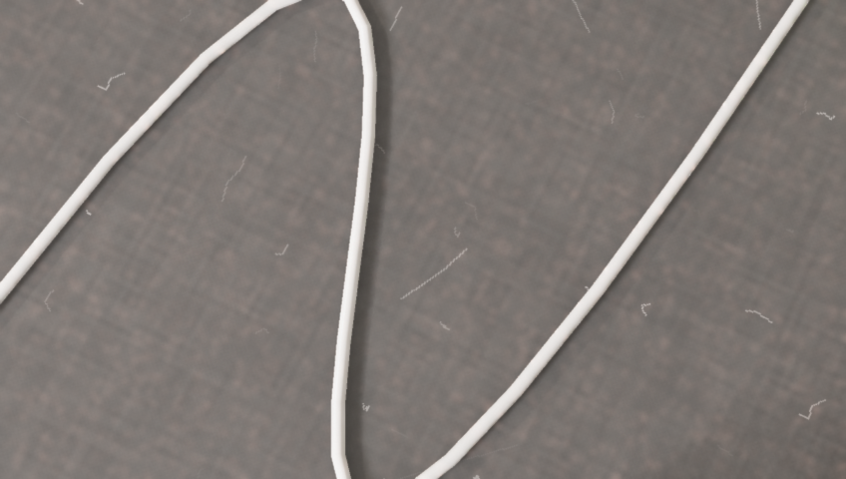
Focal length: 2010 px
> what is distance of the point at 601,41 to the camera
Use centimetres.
roughly 68.7 centimeters
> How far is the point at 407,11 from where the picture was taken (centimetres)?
roughly 69.0 centimeters
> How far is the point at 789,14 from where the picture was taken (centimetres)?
roughly 68.7 centimeters
